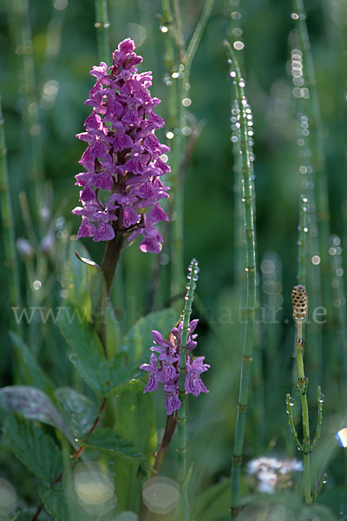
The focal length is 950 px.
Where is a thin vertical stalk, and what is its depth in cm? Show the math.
Location: (182, 384)
Endpoints: (185, 519), (193, 259)
Size in the image = √((193 − 185)² + (519 − 259)²) = 260 px
Physical size ≈ 10.8 cm
Depth = focal length × physical size ÷ size in the image = 950 × 10.8 ÷ 260 = 39.5 cm
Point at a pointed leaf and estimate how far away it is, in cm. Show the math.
Location: (93, 357)
Endpoints: (60, 316), (116, 386)
Size in the image = √((116 − 60)² + (386 − 316)²) = 90 px
Physical size ≈ 4.1 cm
Depth = focal length × physical size ÷ size in the image = 950 × 4.1 ÷ 90 = 43.3 cm
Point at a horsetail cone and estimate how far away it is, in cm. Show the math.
Location: (299, 301)
Endpoints: (299, 285), (299, 318)
Size in the image = 318 − 285 = 33 px
Physical size ≈ 1.3 cm
Depth = focal length × physical size ÷ size in the image = 950 × 1.3 ÷ 33 = 37.4 cm
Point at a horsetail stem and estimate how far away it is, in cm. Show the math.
Location: (249, 285)
Endpoints: (232, 49), (232, 517)
Size in the image = 517 − 49 = 468 px
Physical size ≈ 20.0 cm
Depth = focal length × physical size ÷ size in the image = 950 × 20.0 ÷ 468 = 40.6 cm
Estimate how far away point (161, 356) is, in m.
0.39
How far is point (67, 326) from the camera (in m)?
0.44
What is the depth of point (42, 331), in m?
0.56
